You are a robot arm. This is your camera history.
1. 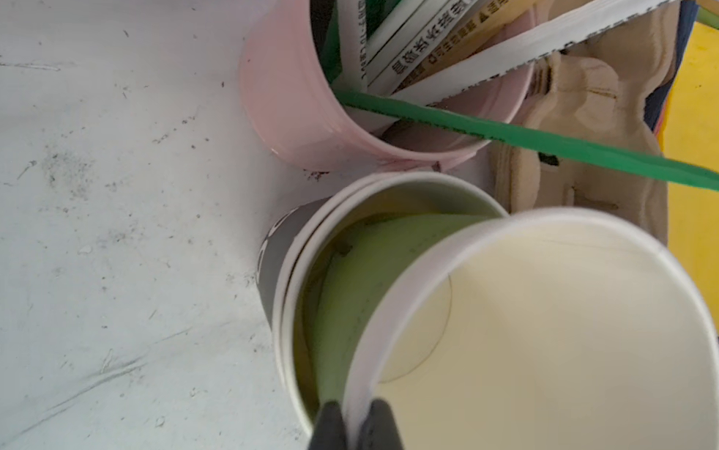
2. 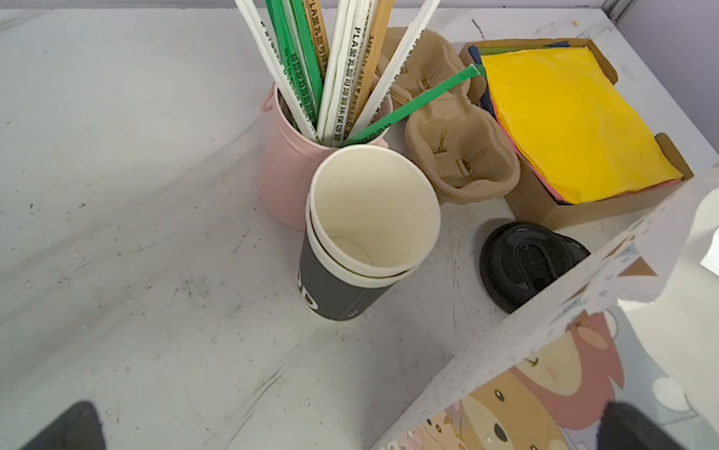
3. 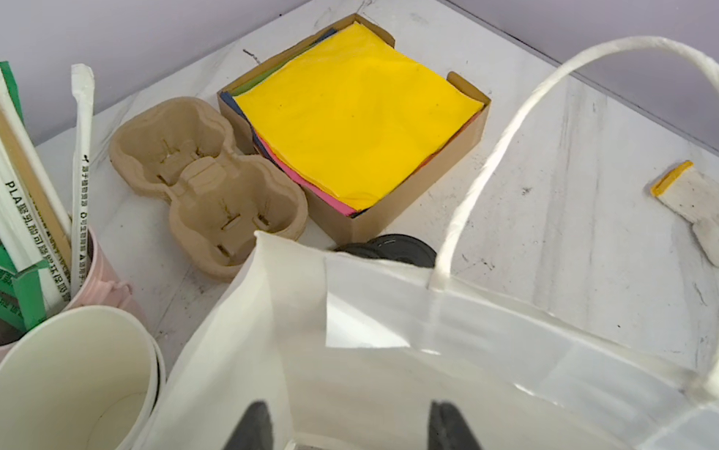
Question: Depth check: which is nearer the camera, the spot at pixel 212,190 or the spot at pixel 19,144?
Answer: spot at pixel 19,144

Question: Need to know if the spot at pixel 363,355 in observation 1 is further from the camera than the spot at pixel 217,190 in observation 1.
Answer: No

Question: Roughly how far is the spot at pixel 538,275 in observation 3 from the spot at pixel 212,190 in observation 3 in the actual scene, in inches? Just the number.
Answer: 12.0

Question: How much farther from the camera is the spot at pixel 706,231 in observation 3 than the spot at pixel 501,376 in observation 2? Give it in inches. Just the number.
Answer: 11.0

